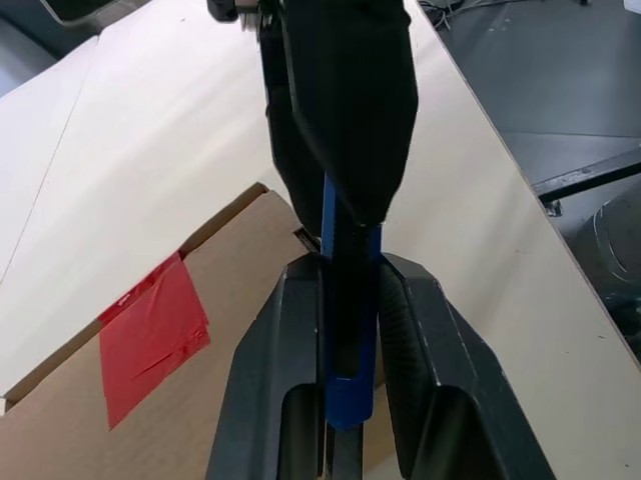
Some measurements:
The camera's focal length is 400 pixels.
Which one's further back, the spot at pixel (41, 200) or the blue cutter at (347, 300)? That would be the spot at pixel (41, 200).
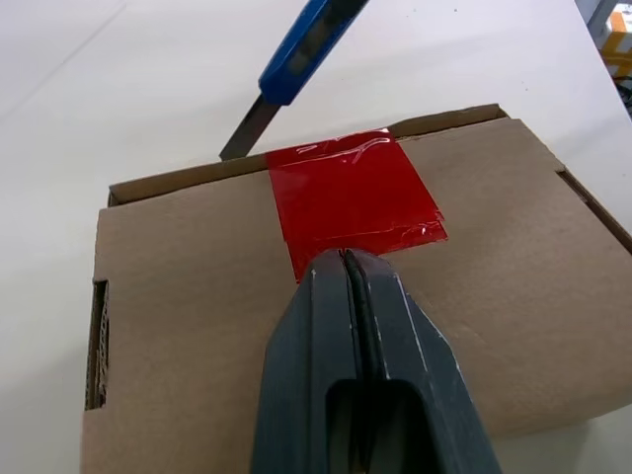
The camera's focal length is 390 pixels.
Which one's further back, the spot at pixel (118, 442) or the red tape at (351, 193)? That would be the red tape at (351, 193).
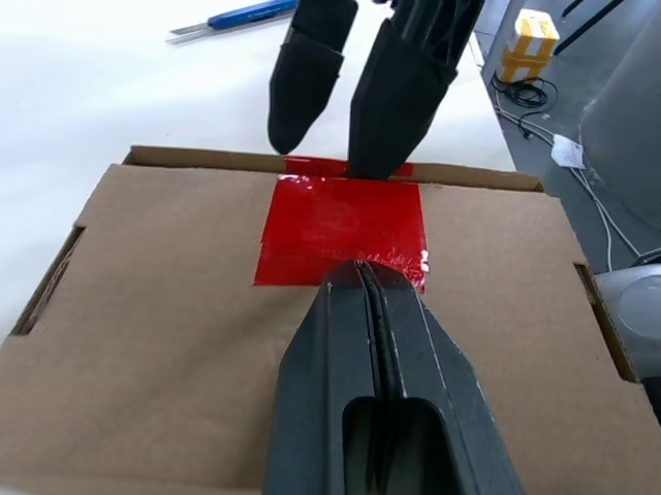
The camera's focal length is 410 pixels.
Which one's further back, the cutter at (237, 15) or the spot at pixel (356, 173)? That would be the cutter at (237, 15).
